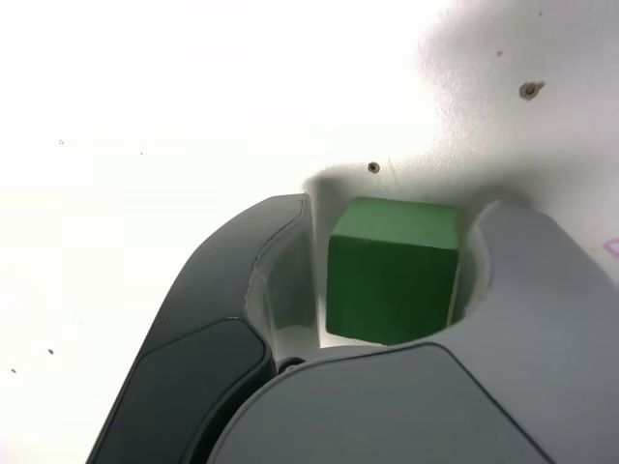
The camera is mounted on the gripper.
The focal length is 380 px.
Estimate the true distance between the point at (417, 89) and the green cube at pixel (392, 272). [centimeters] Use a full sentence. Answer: From the point at (417, 89) to the green cube at pixel (392, 272) it is 6.6 cm.
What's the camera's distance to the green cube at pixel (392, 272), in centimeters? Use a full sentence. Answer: The green cube at pixel (392, 272) sits 11.4 cm from the camera.
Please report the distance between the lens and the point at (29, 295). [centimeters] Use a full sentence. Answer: The camera sees the point at (29, 295) at a depth of 24.6 cm.
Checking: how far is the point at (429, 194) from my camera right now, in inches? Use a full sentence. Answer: From the viewpoint of this photo, the point at (429, 194) is 5.7 in away.
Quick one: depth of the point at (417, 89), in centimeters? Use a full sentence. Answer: The point at (417, 89) has a depth from the camera of 13.2 cm.
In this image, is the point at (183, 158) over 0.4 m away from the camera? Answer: No.
